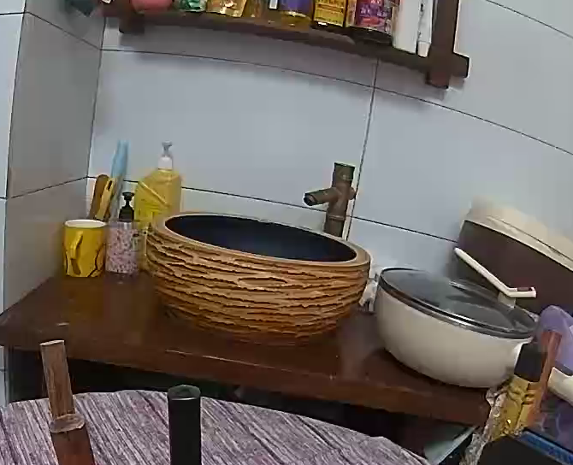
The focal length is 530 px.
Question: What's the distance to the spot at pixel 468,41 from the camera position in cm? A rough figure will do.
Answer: 112 cm.

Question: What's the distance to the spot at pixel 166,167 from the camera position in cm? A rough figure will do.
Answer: 107 cm.

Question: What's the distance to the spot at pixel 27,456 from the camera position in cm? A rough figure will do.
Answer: 40 cm.

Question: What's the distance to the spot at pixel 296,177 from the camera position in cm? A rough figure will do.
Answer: 114 cm.

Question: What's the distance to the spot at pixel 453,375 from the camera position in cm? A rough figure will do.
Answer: 76 cm.

